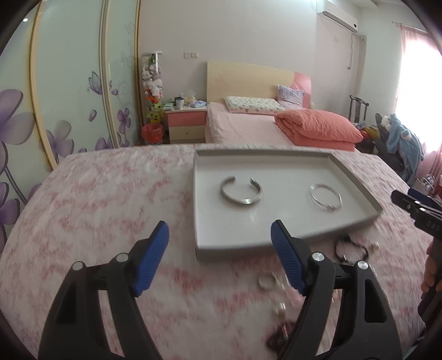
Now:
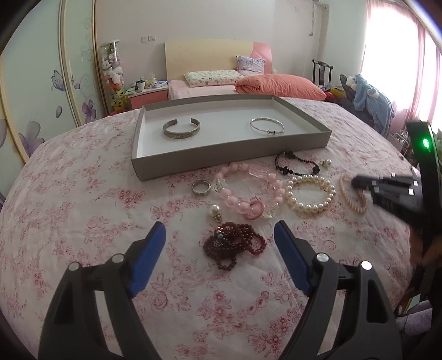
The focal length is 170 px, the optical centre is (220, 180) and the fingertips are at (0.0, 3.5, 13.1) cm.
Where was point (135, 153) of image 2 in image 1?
[195, 231]
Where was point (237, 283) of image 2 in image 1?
out of view
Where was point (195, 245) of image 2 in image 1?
[258, 339]
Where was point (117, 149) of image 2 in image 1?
[164, 203]
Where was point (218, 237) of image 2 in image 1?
[281, 336]
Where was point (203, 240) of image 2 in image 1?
[265, 335]
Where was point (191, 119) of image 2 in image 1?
[251, 180]
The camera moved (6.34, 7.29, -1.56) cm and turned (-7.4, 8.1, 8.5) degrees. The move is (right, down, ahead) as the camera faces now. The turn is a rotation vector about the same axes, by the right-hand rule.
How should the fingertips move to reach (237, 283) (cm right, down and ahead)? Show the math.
Match in image 1: out of view, so can't triangulate
Depth by eye ≈ 12.0 cm
Right of the camera ≈ 1.4 cm
Down from the camera ≈ 8.3 cm
From the fingertips = (right, down, depth) - fingertips = (1.4, 8.3, 12.0) - (0.0, 3.5, 13.1) = (1.4, 4.8, -1.1) cm
If I closed now, would that point be between the fingertips? no
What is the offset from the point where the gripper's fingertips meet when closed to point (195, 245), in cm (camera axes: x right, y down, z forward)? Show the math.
Match in image 1: (258, 339)
Lens distortion: too large to triangulate
Depth by eye ≈ 14.5 cm
Right of the camera ≈ -2.2 cm
Down from the camera ≈ 5.8 cm
From the fingertips = (right, down, depth) - fingertips = (-2.2, 5.8, 14.5) - (0.0, 3.5, 13.1) = (-2.2, 2.3, 1.4) cm
If I closed now, would that point be between the fingertips? no
